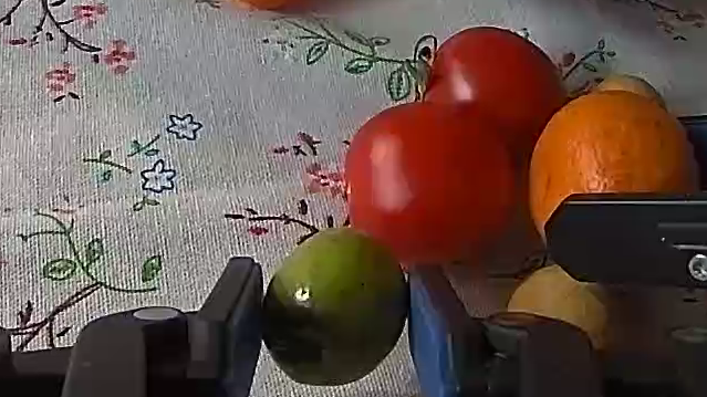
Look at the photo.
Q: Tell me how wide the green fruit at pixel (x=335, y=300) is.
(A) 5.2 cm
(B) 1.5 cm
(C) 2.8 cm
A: C
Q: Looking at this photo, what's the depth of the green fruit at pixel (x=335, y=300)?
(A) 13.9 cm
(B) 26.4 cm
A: A
